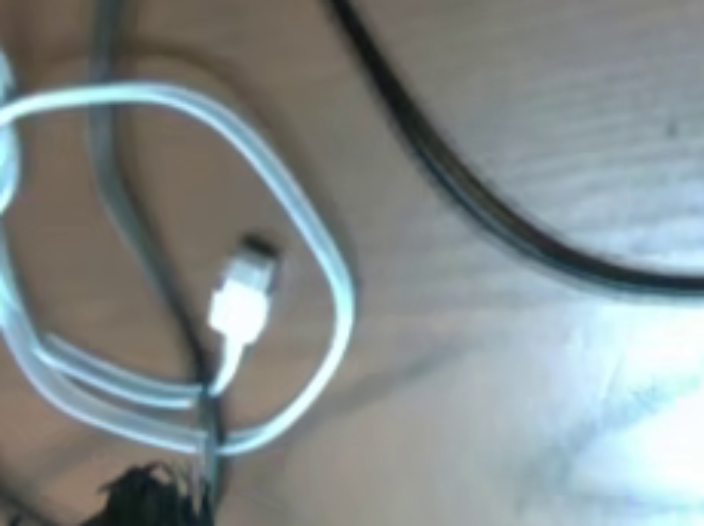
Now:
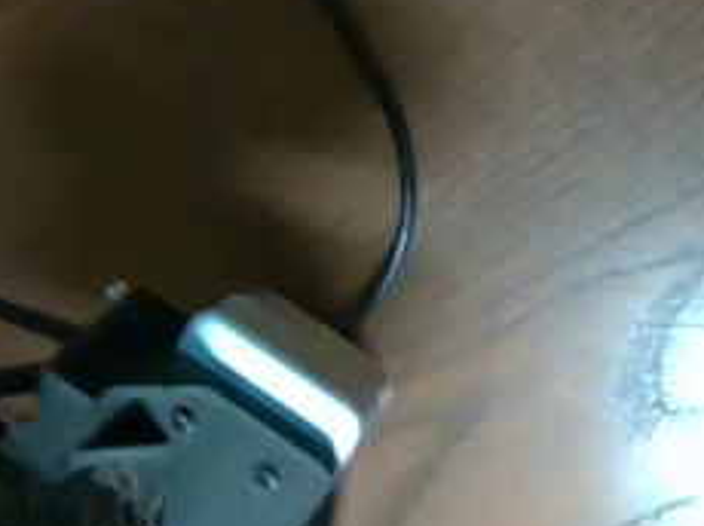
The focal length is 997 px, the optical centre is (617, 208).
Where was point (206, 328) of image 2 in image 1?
moved
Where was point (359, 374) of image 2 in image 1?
moved
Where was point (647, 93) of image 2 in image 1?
out of view
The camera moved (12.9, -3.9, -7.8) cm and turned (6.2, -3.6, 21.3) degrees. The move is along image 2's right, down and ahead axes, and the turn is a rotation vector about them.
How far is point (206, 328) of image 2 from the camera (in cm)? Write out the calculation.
In image 1: it moved, so can't triangulate
Depth ≈ 20.0 cm
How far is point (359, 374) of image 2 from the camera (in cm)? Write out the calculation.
In image 1: it moved, so can't triangulate
Depth ≈ 21.8 cm
